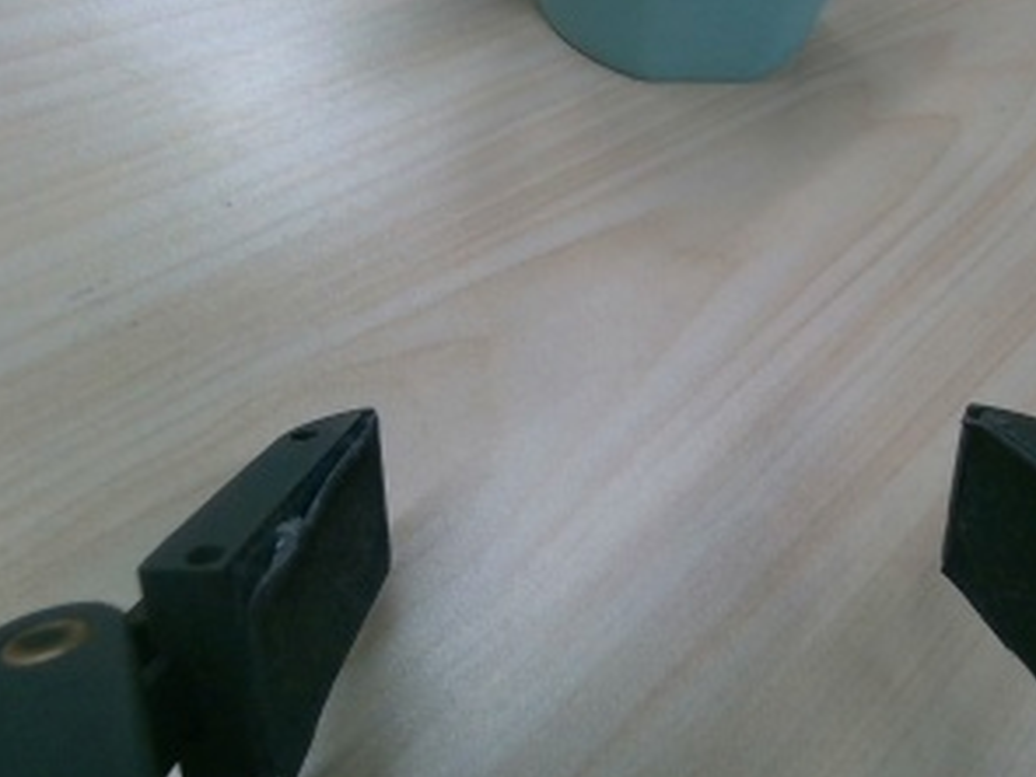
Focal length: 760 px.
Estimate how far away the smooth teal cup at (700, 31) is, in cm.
17.7
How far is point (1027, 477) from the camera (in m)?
0.082
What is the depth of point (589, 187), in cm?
15.9
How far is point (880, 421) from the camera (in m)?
0.139
